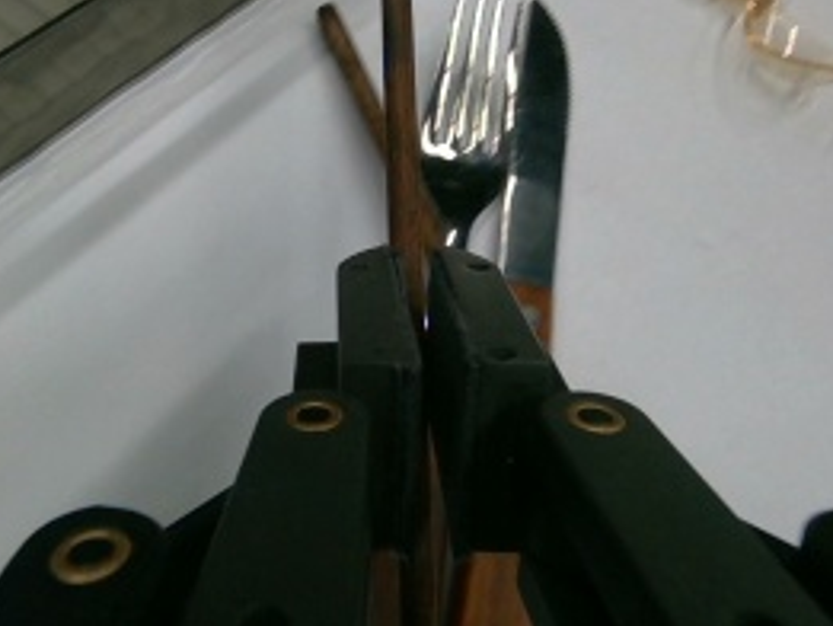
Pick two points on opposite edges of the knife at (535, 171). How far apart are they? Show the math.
Physical size ≈ 1.4 cm
Endpoints: (508, 169), (559, 173)
Size in pixels = √((559 - 508)² + (173 - 169)²) = 51 px
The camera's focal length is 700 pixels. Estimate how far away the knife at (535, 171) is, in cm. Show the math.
Distance = focal length · physical size / size in pixels = 700 · 1.4 / 51 = 19.2 cm
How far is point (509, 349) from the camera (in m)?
0.076
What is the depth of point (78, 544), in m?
0.056
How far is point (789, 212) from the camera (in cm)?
18.5
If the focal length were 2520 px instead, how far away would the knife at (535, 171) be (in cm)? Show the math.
Distance = focal length · physical size / size in pixels = 2520 · 1.4 / 51 = 69.2 cm
